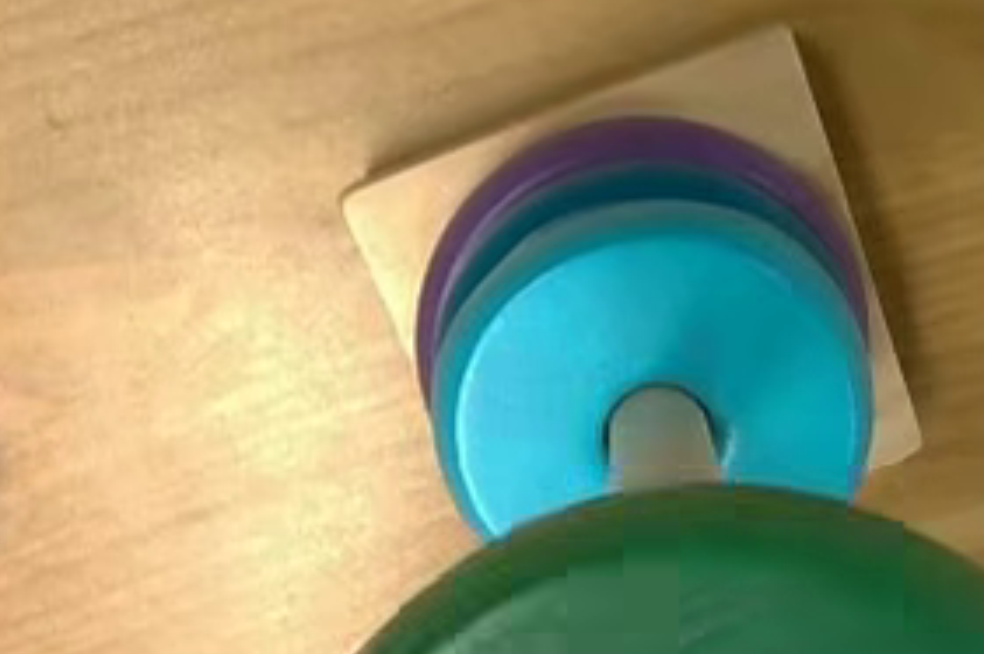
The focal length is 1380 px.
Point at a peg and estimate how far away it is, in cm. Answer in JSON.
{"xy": [656, 442], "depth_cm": 17.9}
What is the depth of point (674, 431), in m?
0.182
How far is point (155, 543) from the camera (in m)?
0.280
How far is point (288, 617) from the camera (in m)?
0.287
